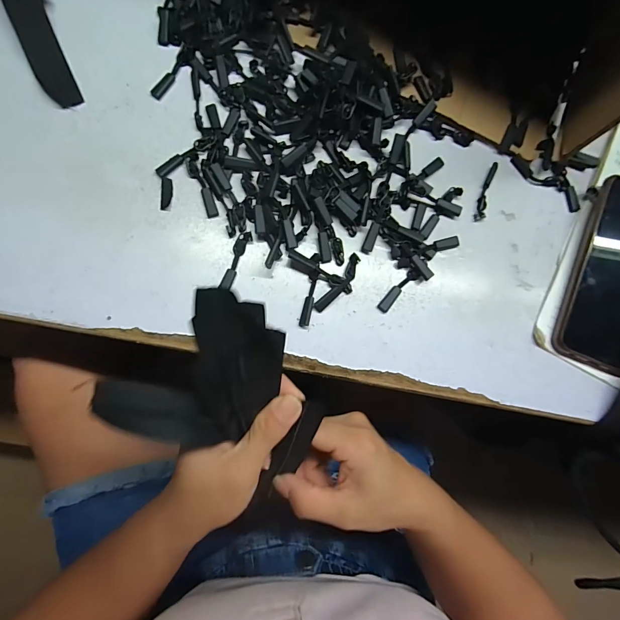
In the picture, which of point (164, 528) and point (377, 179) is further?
point (377, 179)

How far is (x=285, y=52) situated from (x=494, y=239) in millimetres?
247

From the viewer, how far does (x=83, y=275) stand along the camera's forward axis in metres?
0.265

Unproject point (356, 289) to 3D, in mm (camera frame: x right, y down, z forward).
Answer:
(39, -17, 289)

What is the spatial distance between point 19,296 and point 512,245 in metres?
0.405

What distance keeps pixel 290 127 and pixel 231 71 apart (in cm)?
7.1

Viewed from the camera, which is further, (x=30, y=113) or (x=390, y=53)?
(x=390, y=53)

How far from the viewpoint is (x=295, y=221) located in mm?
290

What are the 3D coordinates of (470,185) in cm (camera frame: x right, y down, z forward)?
(14.6, -11.3, 31.6)

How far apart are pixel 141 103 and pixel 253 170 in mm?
110

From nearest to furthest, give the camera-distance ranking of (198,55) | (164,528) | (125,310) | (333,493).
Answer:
(164,528) < (333,493) < (125,310) < (198,55)

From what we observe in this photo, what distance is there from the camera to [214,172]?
0.281m

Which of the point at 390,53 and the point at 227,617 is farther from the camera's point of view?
the point at 390,53

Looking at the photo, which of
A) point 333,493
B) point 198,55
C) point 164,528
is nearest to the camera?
point 164,528

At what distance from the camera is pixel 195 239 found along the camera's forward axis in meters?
0.279

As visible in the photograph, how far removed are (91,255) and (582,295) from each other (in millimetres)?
405

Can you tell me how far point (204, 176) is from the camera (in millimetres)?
284

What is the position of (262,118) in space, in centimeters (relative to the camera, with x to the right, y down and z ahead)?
(-4.1, -16.4, 29.7)

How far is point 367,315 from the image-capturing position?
0.288 meters

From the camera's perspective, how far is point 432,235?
0.302 metres

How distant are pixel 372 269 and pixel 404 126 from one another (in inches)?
5.37

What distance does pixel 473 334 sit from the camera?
0.974 ft

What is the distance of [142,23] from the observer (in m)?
0.298
